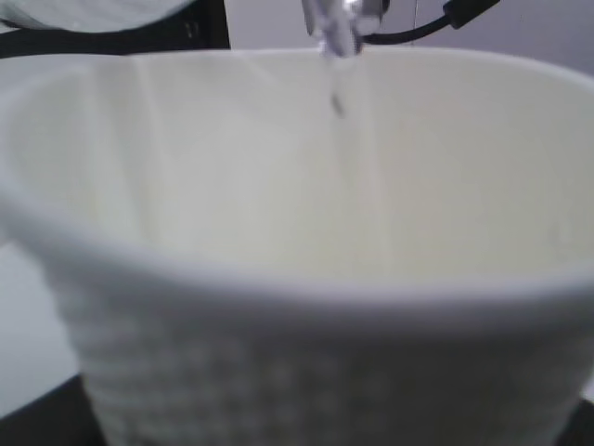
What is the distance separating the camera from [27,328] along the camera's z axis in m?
0.375

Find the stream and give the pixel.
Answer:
(339, 93)

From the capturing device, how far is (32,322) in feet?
1.250

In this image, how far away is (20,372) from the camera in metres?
0.334

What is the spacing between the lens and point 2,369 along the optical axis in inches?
13.26

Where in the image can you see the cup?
(306, 353)

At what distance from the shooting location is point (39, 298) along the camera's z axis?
1.343ft

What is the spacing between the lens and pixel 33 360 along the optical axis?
0.344m
